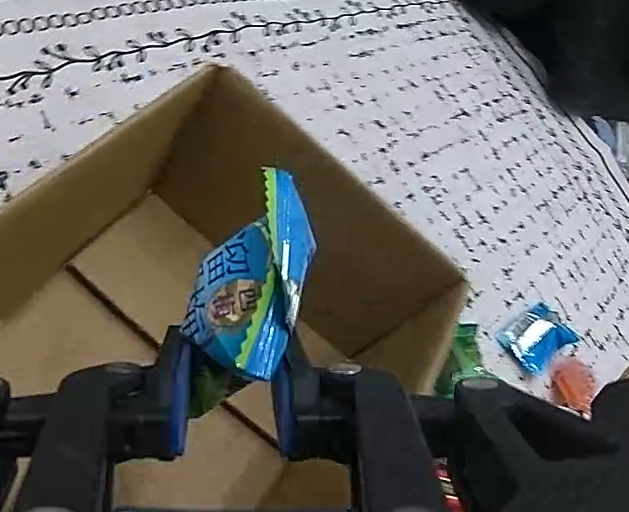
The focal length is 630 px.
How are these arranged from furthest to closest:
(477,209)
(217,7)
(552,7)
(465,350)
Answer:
(552,7)
(477,209)
(217,7)
(465,350)

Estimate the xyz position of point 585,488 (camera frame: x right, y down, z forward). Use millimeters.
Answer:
(34, 29, 68)

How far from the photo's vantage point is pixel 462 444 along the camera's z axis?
94mm

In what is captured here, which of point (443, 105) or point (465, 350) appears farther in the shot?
point (443, 105)

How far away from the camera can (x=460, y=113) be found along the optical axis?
0.53 meters

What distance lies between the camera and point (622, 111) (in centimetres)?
72.0

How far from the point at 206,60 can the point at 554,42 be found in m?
0.42

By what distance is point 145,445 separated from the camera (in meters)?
0.10

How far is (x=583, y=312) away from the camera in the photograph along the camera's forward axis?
1.598 feet

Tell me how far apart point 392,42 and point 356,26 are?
0.04 m

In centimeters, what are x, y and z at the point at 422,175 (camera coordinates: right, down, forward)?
(8.1, -5.9, 45.8)

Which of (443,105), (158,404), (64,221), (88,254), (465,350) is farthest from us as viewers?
(443,105)

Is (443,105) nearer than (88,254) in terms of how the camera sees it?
No

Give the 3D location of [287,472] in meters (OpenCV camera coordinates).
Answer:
(-0.011, 0.100, 0.277)

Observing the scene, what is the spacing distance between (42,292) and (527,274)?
354 millimetres

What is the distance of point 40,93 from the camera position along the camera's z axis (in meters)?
0.32

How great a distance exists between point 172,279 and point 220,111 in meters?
0.09

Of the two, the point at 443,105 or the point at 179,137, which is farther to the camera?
the point at 443,105

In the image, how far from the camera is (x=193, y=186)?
0.31 meters

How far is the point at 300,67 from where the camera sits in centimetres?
45.0

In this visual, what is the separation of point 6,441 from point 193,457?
0.606 feet

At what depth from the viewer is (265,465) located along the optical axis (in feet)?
0.91

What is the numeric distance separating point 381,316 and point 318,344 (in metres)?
0.04
